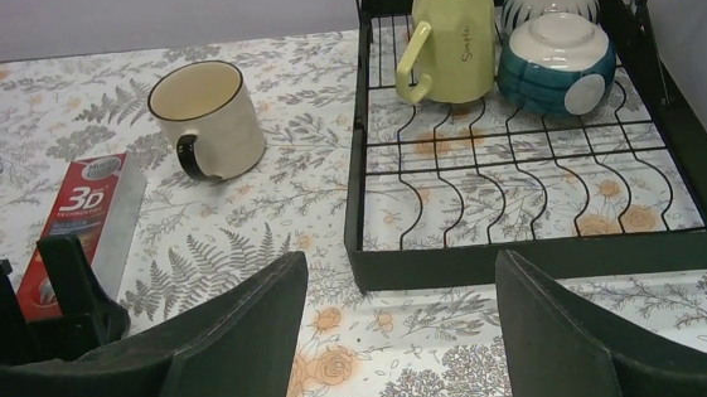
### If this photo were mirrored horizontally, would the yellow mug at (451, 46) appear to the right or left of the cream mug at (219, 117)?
left

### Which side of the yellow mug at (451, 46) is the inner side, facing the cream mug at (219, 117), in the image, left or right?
left

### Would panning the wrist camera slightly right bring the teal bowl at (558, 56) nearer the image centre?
yes

